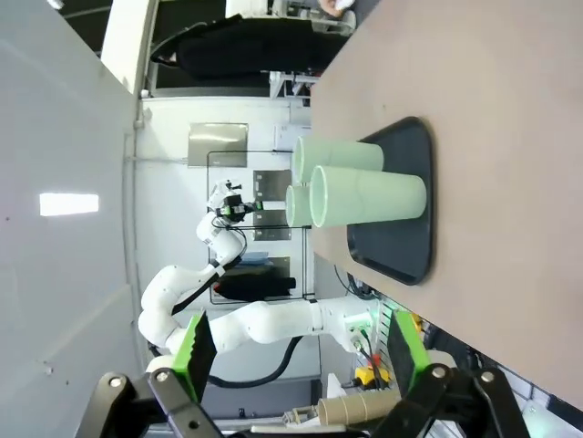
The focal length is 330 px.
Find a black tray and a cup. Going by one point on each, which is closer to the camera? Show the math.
Black tray: at (395, 248), depth ≈ 56.0 cm
Cup: at (347, 196), depth ≈ 42.6 cm
Compare the depths: 42.6 < 56.0
Answer: cup
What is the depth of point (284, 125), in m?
4.21
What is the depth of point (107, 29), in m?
3.53
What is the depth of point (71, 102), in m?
2.26
